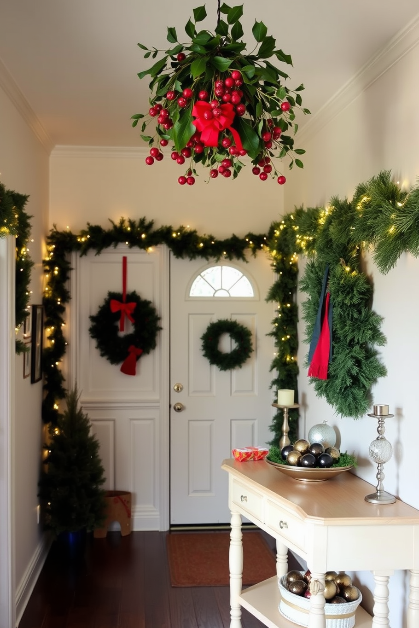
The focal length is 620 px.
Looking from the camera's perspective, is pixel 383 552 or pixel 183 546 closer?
pixel 383 552

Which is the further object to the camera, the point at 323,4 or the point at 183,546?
the point at 183,546

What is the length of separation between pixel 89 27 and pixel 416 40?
1.44 m

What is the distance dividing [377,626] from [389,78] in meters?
2.37

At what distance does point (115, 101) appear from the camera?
12.3 feet

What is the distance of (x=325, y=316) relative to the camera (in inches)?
127

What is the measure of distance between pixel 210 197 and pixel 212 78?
2.92 m

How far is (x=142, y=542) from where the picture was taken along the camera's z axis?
4481mm

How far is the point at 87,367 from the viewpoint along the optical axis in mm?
4763

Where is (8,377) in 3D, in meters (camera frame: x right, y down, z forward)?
(-1.04, 0.33, 3.18)

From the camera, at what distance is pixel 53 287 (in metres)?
4.58

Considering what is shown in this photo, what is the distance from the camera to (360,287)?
3013 mm

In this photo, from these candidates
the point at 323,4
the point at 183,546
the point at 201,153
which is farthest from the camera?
the point at 183,546

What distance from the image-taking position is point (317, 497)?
2.60 m

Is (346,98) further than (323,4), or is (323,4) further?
(346,98)

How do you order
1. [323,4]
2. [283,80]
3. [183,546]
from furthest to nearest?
[183,546]
[283,80]
[323,4]

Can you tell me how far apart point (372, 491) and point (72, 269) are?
291 cm

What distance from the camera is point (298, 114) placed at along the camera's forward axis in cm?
396

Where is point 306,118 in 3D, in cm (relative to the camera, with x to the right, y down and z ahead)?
(63, -127, 401)

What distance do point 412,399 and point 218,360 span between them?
233cm

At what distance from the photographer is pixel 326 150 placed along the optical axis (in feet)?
12.4

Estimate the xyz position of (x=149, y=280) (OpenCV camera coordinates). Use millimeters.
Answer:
(-471, -261, 4834)

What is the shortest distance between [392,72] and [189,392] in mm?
2840
